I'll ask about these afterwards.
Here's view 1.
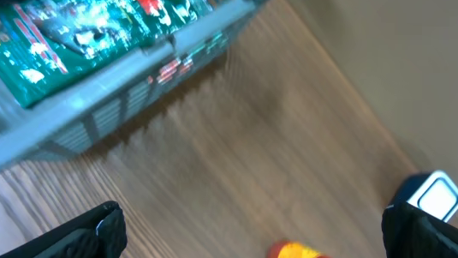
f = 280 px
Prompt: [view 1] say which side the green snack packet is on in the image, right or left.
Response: left

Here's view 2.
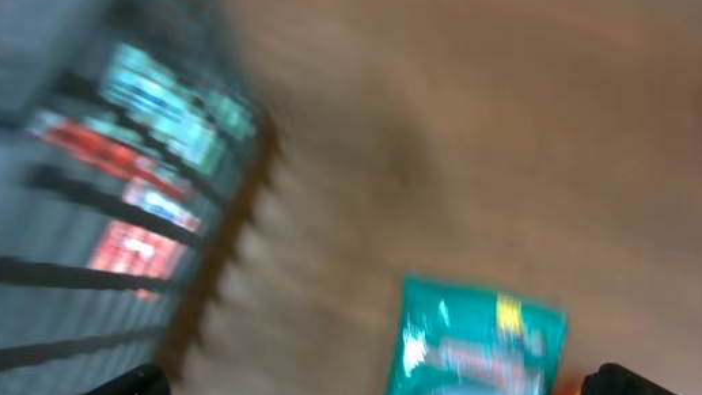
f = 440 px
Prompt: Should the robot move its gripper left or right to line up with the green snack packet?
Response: right

